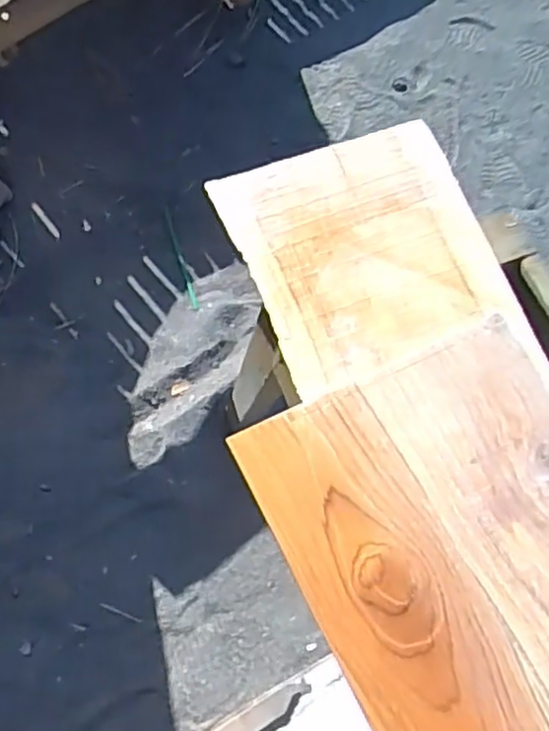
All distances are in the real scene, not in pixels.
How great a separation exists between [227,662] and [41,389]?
462mm

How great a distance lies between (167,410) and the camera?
3.324 feet

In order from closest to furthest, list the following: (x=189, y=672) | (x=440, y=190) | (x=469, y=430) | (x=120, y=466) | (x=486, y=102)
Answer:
1. (x=469, y=430)
2. (x=440, y=190)
3. (x=189, y=672)
4. (x=120, y=466)
5. (x=486, y=102)

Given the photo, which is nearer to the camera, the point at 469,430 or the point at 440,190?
the point at 469,430

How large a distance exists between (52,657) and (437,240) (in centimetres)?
69.8

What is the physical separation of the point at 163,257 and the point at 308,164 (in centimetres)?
49.5

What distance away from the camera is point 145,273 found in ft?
3.574

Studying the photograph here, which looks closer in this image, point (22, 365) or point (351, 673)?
point (351, 673)

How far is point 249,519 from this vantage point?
953 mm

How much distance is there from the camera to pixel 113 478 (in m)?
0.966

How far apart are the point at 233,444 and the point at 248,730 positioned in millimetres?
504

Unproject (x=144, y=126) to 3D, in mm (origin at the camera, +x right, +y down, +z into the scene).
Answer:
(-224, -409, 1207)

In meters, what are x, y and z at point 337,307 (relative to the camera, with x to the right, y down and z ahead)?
(0.053, -0.048, 0.597)

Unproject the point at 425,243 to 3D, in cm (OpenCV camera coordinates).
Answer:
(13.1, -10.6, 62.5)

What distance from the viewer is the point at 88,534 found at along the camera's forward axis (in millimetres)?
933

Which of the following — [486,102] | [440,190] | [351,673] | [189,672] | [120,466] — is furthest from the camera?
[486,102]

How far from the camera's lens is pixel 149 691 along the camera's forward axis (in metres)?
0.879

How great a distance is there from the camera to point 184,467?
38.42 inches

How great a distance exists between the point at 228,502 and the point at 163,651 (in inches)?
8.29

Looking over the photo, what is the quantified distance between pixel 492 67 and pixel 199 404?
773mm

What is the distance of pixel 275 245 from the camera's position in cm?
61.5

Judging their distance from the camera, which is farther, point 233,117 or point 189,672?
point 233,117

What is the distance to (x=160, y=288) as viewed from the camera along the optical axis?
1.085 meters
